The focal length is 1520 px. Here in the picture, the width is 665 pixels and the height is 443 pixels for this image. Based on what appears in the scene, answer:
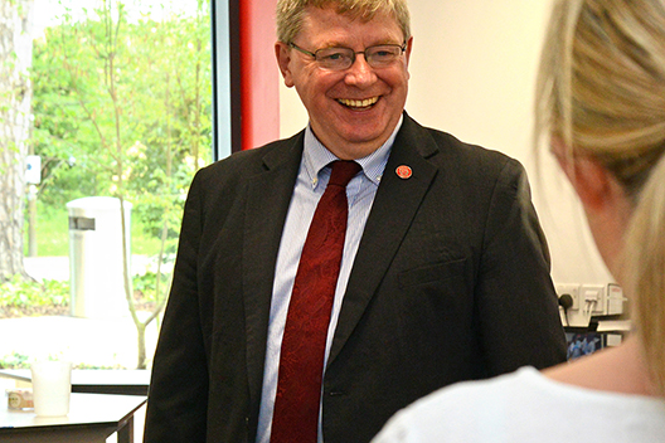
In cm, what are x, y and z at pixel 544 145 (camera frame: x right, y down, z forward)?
(13, -5, 96)

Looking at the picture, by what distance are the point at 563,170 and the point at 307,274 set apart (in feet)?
4.57

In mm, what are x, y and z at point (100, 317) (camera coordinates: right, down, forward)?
(-1015, 423, 6666)

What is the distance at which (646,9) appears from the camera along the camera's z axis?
0.90 metres

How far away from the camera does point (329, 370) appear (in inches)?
87.9

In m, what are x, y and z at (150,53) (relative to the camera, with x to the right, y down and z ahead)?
(-0.79, -0.73, 6.73)

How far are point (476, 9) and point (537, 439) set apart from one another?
18.8 ft

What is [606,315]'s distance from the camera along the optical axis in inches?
232

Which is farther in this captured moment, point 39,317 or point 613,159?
point 39,317

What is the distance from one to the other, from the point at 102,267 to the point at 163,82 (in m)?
0.85

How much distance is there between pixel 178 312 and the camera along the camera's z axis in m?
2.44

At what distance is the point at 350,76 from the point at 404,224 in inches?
9.7

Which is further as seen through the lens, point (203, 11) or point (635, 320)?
point (203, 11)

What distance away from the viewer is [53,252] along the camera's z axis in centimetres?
657

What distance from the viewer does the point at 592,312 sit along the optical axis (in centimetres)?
598

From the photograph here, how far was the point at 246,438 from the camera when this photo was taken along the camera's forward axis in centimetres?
226

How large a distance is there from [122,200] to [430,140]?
441 centimetres

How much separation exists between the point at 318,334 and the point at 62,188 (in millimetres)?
4490

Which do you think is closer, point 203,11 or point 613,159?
point 613,159

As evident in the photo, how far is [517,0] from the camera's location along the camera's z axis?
6.35 m

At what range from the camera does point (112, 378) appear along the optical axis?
261 inches
